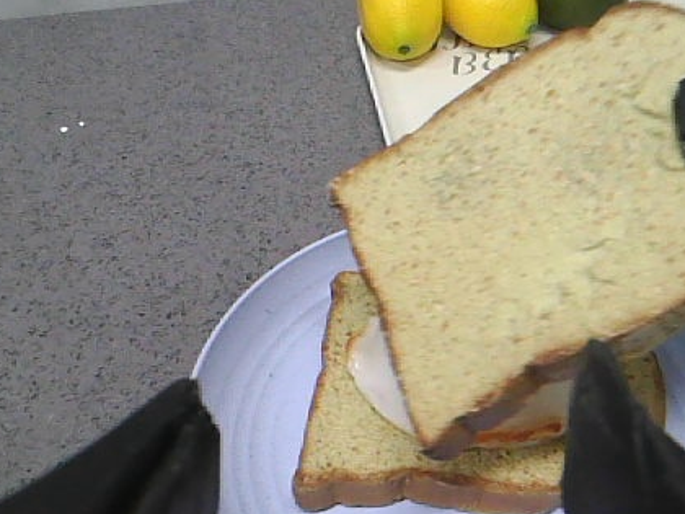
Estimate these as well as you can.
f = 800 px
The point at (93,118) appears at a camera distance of 22.0 inches.
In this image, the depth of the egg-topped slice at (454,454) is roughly 9.7 inches.
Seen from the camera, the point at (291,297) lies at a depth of 15.0 inches.
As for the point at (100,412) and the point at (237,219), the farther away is the point at (237,219).
